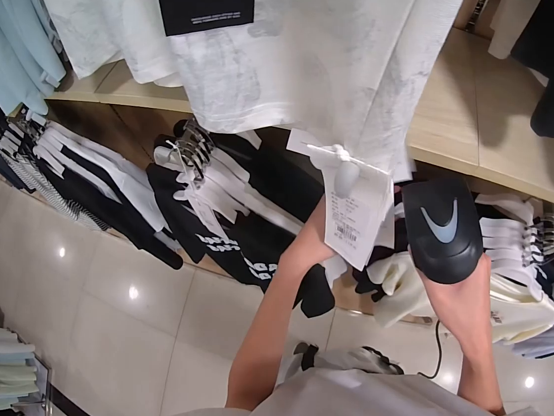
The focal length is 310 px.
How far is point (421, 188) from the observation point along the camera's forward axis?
10.45 inches

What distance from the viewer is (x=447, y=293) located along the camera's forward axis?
0.26 m

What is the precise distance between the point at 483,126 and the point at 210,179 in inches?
17.55

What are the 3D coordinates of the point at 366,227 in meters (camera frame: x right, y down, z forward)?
(0.078, 0.017, 0.259)

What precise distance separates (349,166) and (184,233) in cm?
72.0

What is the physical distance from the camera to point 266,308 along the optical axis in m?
0.38

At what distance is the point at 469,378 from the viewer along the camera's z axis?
27.9cm

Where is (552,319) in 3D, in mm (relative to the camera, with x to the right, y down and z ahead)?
(631, 270, 459)

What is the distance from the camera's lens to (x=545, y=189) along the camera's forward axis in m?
0.28

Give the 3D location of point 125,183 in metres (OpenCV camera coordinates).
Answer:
(-0.442, -0.071, 0.799)

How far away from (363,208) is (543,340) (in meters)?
0.90

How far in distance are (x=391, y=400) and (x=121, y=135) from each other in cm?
128.1

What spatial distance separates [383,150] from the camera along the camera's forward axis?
0.16 m

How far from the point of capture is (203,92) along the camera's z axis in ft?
0.60

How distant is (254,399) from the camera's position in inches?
14.01

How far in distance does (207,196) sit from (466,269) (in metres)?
0.43

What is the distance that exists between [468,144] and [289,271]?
27.0cm

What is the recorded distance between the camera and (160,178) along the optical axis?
700 millimetres
